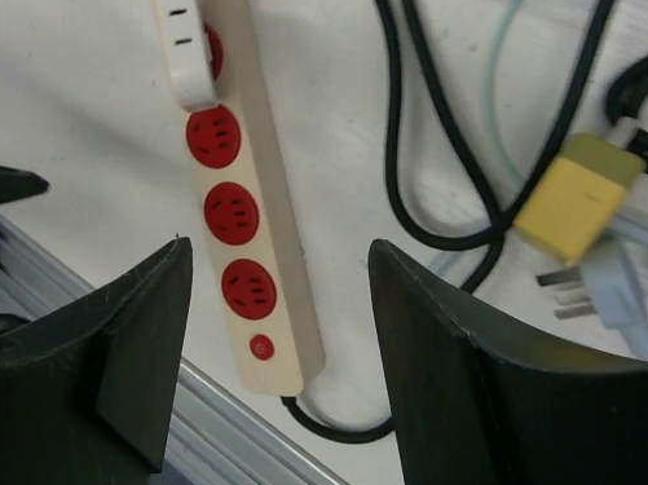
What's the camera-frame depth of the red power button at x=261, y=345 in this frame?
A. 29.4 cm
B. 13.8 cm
A. 29.4 cm
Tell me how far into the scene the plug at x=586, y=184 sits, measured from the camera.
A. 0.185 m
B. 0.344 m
A. 0.185 m
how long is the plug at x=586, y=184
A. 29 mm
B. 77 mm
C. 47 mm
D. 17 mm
C. 47 mm
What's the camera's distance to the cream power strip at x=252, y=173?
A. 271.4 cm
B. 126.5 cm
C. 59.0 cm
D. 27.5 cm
D. 27.5 cm
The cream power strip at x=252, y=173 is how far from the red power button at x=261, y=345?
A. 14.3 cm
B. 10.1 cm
B. 10.1 cm
